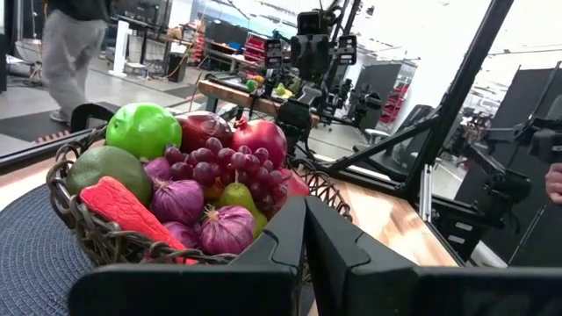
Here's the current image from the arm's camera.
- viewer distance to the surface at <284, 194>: 32.6 centimeters
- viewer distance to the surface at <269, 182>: 31.8 centimeters
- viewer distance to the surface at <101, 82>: 390.7 centimeters
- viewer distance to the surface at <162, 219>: 25.4 centimeters
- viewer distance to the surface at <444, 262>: 50.9 centimeters
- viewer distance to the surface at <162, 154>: 32.6 centimeters
